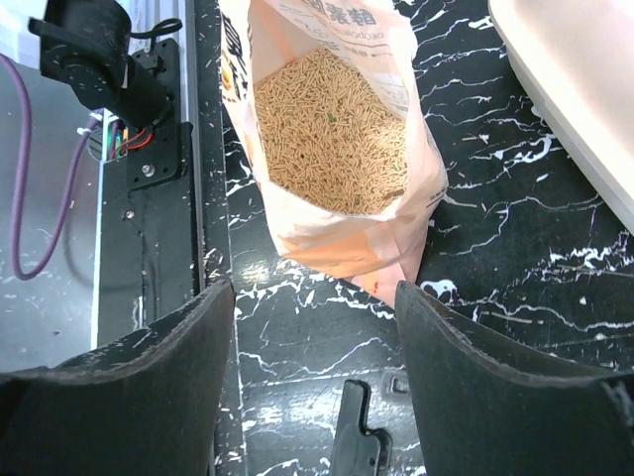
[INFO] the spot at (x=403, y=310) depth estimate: 5in
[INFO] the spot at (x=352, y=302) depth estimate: 13in
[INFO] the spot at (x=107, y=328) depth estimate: 16in
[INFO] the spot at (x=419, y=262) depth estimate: 13in
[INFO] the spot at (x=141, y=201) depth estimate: 17in
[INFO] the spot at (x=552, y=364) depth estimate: 3in
